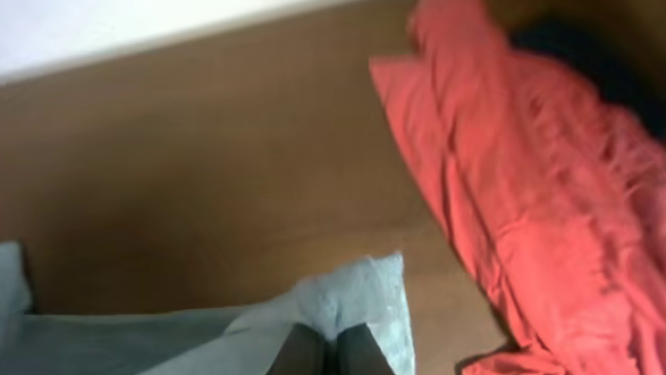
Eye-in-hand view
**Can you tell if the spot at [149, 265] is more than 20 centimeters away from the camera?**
yes

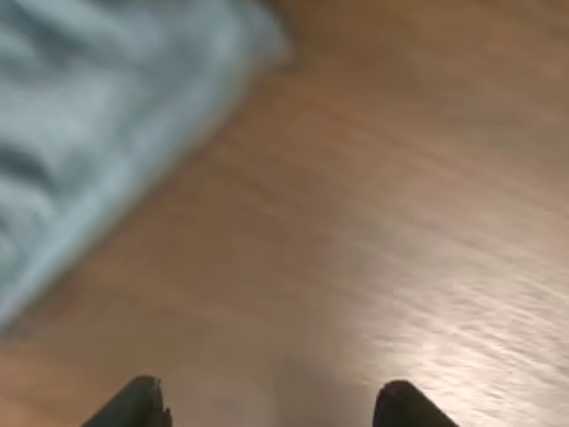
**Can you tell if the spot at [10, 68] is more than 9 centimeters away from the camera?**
yes

